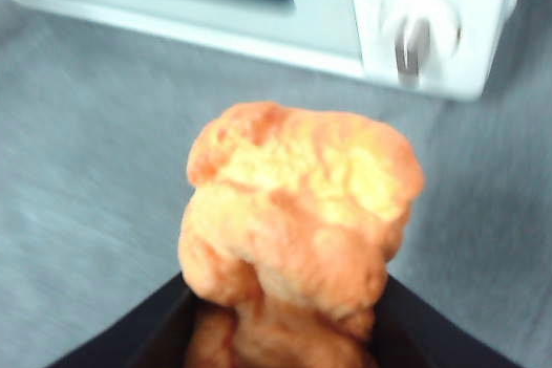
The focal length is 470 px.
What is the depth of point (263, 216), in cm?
8.6
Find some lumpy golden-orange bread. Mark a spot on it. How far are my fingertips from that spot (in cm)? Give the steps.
Where the fingertips would meet: at (283, 274), depth ≈ 12.3 cm
Lumpy golden-orange bread: at (296, 215), depth ≈ 8.8 cm
Ahead = object depth - fingertip depth = 8.8 - 12.3 = -3.5 cm
Right of the fingertips ≈ 0.2 cm
Down from the fingertips ≈ -1.9 cm
Total distance = √(ahead² + right² + down²) = √((-3.5)² + 0.2² + (-1.9)²) = 4.0 cm
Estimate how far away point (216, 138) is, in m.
0.10
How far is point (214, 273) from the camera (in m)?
0.09
